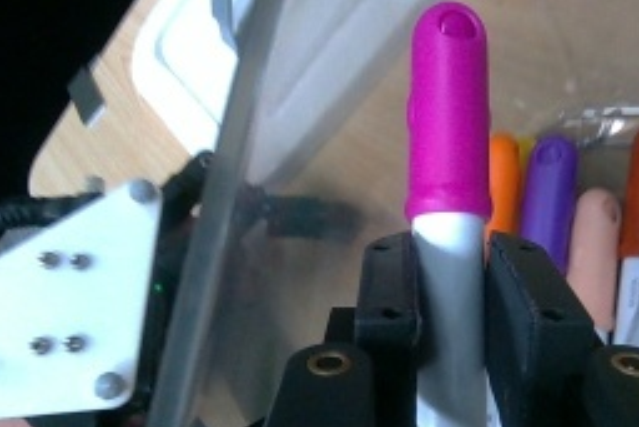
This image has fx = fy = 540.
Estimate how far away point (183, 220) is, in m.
0.205
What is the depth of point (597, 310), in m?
0.173
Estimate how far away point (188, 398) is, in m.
0.111
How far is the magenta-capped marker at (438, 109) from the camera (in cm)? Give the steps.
Real size ≈ 1.6 cm
Edge pixels: (407, 109), (487, 111)
Apparent size = √((487 − 407)² + (111 − 109)²) = 80 px
Depth = focal length × real size / apparent size = 540 × 1.6 / 80 = 10.8 cm
